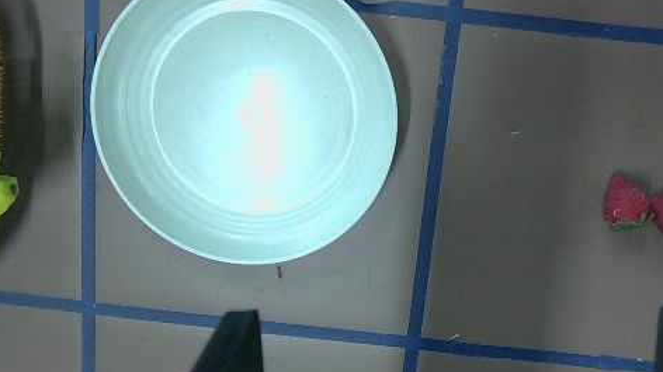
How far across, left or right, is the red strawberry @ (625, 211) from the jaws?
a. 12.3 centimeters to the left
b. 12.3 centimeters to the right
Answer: b. 12.3 centimeters to the right
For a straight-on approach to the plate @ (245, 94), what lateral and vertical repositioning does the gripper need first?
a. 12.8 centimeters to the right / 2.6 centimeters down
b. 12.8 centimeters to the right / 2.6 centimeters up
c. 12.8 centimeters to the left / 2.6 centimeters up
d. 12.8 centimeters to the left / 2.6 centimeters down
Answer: c. 12.8 centimeters to the left / 2.6 centimeters up
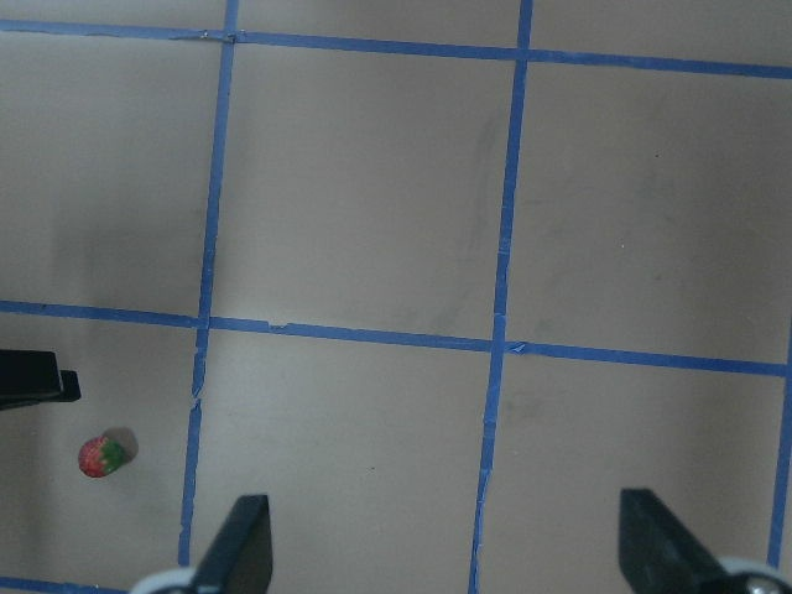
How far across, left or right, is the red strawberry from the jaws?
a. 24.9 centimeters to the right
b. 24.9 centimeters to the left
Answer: b. 24.9 centimeters to the left
